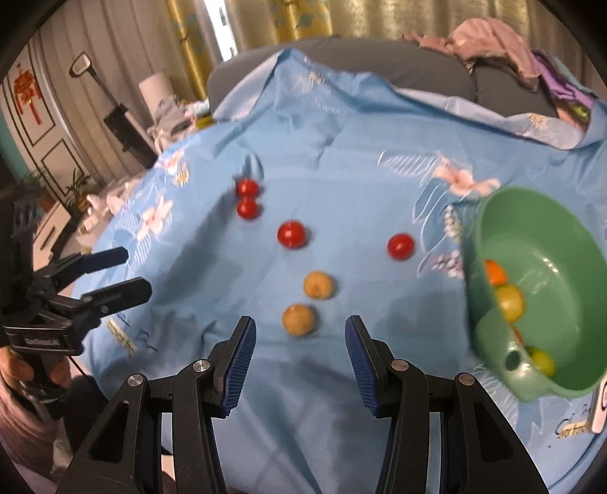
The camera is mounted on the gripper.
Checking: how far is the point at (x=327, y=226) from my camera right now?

26 cm

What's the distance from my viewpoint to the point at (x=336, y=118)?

43 cm

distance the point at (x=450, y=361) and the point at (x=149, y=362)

25 cm

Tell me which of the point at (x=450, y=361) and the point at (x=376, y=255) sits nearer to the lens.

The point at (x=450, y=361)

